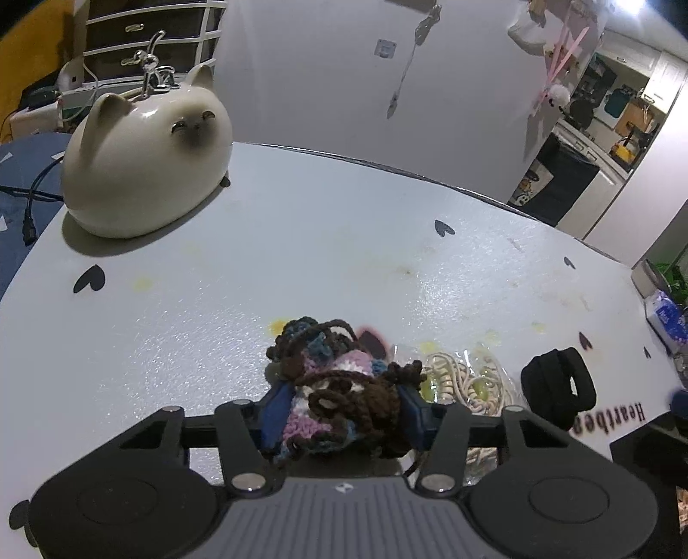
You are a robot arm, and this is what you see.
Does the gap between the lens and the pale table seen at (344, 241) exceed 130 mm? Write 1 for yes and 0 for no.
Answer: 1
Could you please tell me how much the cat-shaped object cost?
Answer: Sorry, the photo can't show that.
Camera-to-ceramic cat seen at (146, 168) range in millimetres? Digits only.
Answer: 181
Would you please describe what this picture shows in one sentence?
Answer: A gripper is at a multicolored yarn-like bundle on a white table decorated with dark hearts, with a glossy cat-shaped object, a clear packet of pale cord and a black looped item nearby, and a kitchen area in the background.
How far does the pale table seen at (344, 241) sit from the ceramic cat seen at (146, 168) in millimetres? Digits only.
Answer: 180
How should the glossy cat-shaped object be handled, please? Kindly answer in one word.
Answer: Gently
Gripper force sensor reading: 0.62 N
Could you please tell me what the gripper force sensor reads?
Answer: It reads 0.62 N.
